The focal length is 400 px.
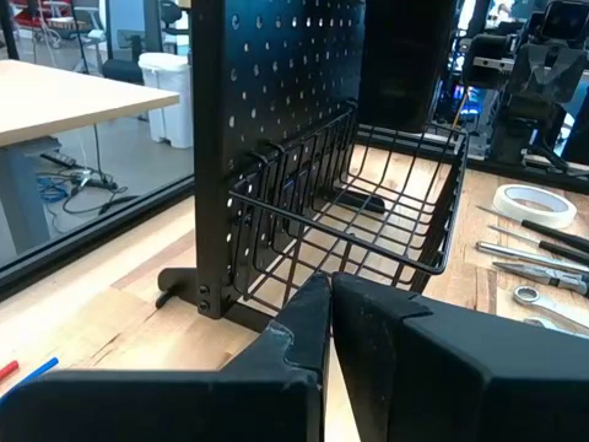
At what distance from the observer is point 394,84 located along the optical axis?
35.4cm

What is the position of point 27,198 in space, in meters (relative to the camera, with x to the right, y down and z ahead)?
(-0.795, -0.068, 1.181)

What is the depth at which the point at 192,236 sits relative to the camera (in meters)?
0.418

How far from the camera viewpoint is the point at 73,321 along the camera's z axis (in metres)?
0.301

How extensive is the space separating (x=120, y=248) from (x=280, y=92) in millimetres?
229

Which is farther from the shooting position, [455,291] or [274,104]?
[455,291]

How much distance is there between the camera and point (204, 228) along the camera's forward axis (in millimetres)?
250

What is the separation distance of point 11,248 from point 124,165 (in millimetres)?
1098

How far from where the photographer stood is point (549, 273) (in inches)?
15.70

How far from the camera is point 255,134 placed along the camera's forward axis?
0.254m

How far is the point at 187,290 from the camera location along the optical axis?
1.057ft

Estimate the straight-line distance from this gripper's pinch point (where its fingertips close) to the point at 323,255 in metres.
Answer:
0.297

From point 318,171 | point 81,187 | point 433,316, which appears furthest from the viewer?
point 81,187

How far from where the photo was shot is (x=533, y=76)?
1.501 feet

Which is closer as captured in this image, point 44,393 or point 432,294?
point 44,393

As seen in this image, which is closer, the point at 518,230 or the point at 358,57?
the point at 358,57

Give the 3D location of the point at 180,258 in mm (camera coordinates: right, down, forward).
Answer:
(-109, 36, 383)

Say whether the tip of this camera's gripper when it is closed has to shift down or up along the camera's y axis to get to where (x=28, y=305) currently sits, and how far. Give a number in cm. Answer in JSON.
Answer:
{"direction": "down", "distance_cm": 4.6}

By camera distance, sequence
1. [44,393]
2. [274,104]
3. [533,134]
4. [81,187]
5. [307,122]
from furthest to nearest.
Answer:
[81,187] → [533,134] → [307,122] → [274,104] → [44,393]

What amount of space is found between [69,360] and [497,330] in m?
0.291

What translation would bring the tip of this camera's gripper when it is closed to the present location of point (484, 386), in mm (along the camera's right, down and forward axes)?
(8, -4, -71)

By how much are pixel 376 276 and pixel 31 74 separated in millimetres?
1288

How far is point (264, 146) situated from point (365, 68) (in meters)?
0.152

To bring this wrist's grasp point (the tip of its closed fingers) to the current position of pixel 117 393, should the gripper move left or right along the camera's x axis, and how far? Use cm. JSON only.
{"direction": "left", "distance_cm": 2.6}

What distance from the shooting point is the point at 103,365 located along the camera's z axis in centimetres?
26.7

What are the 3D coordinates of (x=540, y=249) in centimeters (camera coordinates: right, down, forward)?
(28.8, 3.4, 46.0)

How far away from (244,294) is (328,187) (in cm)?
19.2
